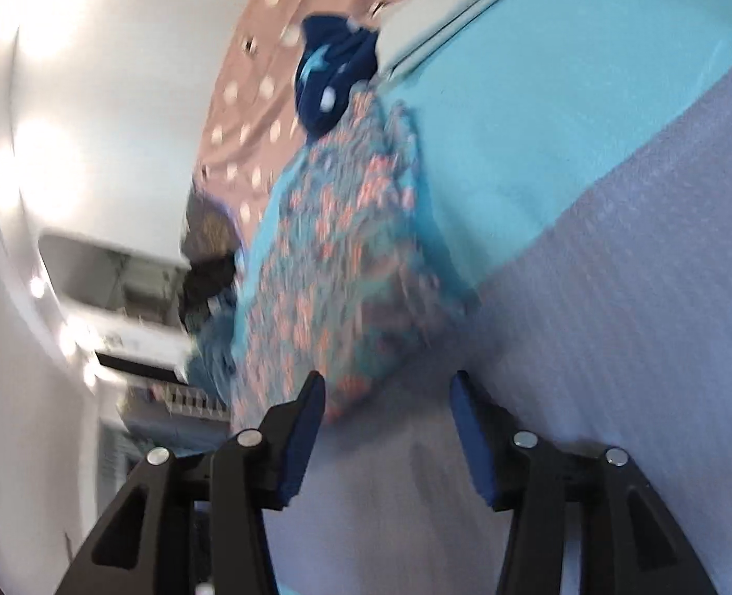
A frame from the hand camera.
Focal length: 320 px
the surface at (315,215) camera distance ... 0.320 meters
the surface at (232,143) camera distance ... 1.078 meters
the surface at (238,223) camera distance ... 1.269 meters
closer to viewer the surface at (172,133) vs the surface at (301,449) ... The surface at (301,449)
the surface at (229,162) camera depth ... 1.145 meters
